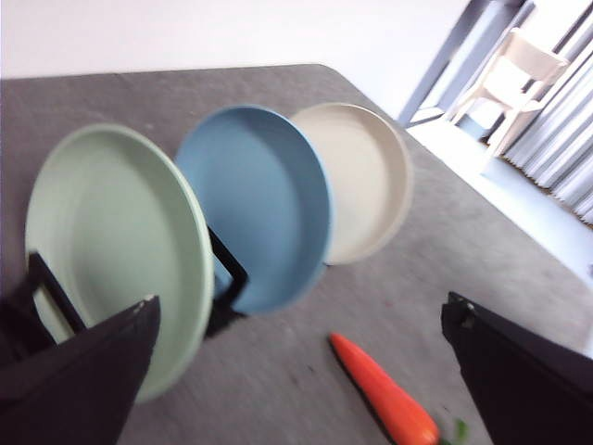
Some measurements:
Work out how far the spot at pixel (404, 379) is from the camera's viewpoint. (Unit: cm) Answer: Looks like 48.9 cm.
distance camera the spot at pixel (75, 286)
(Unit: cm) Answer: Estimated at 38.4 cm.
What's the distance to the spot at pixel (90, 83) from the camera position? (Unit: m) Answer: Around 0.629 m.
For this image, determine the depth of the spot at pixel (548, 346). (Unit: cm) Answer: About 9.6 cm from the camera.
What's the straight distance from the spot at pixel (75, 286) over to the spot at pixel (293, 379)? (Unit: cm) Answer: Best guess: 22.7 cm.
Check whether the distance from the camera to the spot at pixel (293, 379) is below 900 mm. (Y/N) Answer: Y
